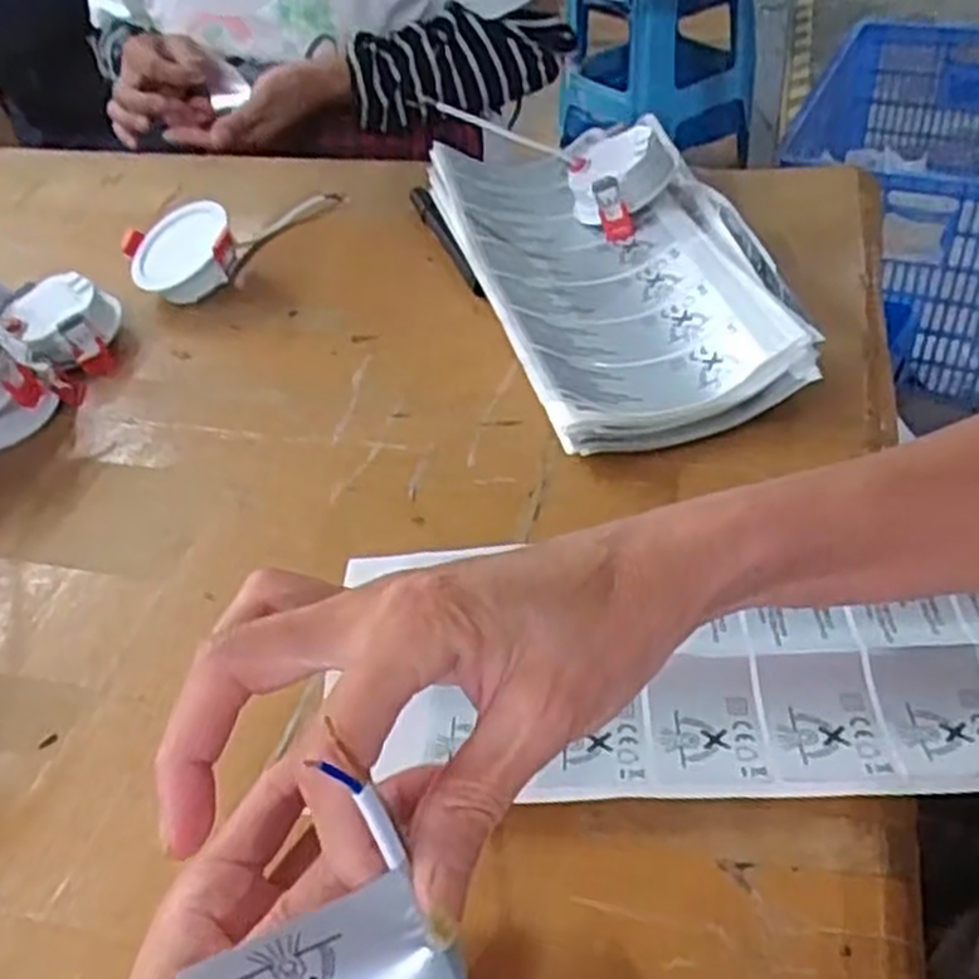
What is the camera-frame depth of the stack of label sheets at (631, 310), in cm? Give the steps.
Edge pixels: (431, 153), (819, 378)
Real span across the view ≈ 26.8 cm
Span in the image = √((819 − 431)² + (378 − 153)²) = 449 px
Focal length ≈ 950 px
Distance = focal length × real span / span in the image = 950 × 26.8 / 449 = 56.7 cm
